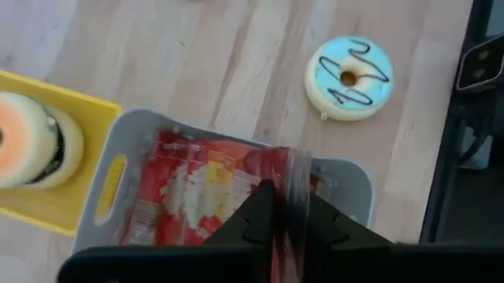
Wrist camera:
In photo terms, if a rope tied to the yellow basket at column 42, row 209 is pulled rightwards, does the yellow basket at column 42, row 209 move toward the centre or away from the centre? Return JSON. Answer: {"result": "toward the centre"}
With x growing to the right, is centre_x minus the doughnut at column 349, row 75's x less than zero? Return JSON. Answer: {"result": "yes"}
